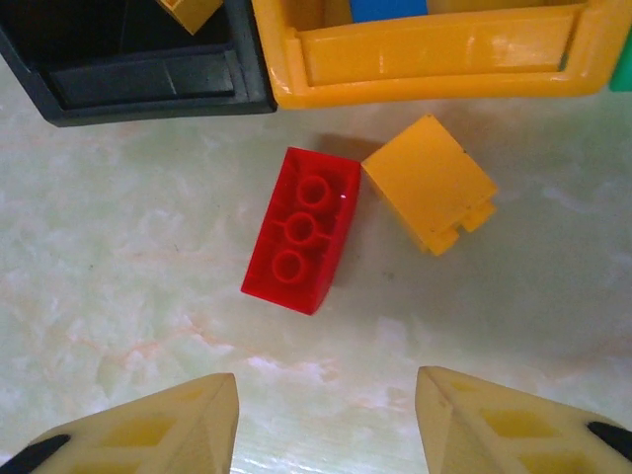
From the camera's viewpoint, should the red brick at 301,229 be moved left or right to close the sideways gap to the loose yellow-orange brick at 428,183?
Right

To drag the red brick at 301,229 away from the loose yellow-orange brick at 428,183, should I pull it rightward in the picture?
No

